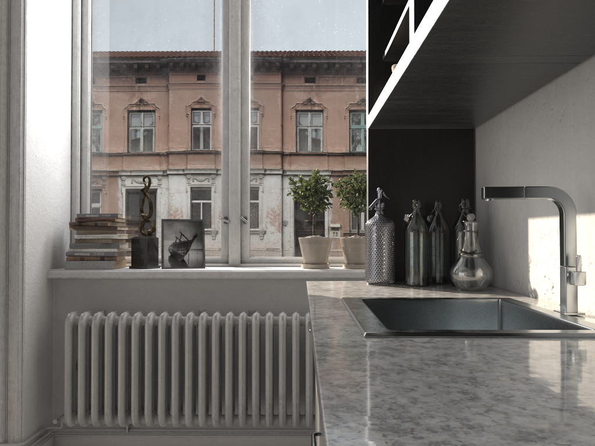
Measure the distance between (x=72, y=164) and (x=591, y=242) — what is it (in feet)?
8.33

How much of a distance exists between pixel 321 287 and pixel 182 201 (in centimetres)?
135

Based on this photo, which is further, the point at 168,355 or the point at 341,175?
the point at 341,175

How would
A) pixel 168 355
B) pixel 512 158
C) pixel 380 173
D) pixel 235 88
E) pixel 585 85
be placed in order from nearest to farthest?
pixel 585 85
pixel 512 158
pixel 380 173
pixel 168 355
pixel 235 88

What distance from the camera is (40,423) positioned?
8.15 ft

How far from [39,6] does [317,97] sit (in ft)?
4.74

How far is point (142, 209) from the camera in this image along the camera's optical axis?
270cm

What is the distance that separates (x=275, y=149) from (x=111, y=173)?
36.2 inches

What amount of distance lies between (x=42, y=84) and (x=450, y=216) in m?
2.01

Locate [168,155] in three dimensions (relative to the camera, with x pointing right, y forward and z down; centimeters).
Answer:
(-72, 286, -40)

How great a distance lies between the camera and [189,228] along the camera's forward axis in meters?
2.71

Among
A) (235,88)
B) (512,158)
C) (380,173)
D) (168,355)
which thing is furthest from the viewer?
(235,88)

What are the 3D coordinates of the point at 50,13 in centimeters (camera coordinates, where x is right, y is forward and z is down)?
(-124, 258, -107)

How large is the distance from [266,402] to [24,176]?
1524mm

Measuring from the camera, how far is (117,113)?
286cm

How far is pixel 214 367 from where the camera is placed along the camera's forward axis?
2.42 metres

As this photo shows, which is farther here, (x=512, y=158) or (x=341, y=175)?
(x=341, y=175)

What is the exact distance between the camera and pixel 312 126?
2.85m

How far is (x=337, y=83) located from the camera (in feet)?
9.37

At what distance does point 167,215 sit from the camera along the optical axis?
9.36ft

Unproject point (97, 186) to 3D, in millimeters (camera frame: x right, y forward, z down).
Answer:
(-1107, 2858, -229)

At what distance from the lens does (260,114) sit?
286 cm
